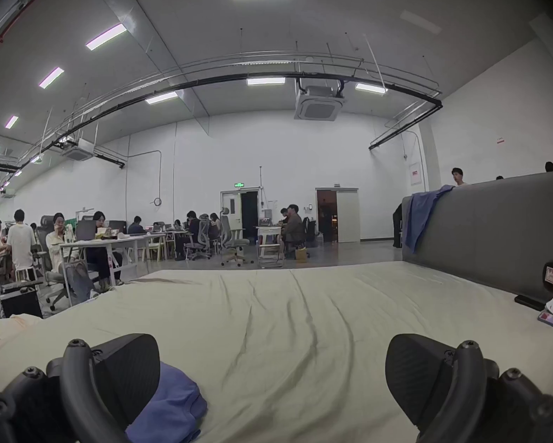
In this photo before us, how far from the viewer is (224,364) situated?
380 millimetres

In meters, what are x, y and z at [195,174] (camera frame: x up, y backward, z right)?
(1.817, -7.171, -3.074)

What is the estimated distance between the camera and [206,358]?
39.7cm

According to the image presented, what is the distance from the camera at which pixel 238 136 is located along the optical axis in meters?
7.23

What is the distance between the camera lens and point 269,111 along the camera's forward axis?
725.2cm

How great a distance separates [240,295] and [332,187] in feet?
23.09

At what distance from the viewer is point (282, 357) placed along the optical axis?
16.30 inches

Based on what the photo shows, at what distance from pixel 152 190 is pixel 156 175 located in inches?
24.53

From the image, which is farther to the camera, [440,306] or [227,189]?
[227,189]

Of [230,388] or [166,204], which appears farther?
[166,204]

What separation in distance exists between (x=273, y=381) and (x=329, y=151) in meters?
7.86

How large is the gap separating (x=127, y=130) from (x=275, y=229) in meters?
8.24

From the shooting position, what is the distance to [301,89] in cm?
356.8

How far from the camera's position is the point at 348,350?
417 millimetres

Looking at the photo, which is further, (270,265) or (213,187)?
(213,187)

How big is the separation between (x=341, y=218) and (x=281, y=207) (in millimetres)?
2310

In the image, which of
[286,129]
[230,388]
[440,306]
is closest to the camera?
[230,388]

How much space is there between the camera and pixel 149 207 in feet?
23.24

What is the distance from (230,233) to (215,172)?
13.352ft

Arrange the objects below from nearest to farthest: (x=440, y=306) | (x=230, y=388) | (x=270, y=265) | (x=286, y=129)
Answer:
(x=230, y=388)
(x=440, y=306)
(x=270, y=265)
(x=286, y=129)

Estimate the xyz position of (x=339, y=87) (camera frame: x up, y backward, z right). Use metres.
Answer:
(2.783, -3.461, 1.298)

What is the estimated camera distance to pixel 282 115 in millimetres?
7262

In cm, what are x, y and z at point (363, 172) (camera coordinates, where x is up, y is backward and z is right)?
(196.4, -733.1, 343.0)
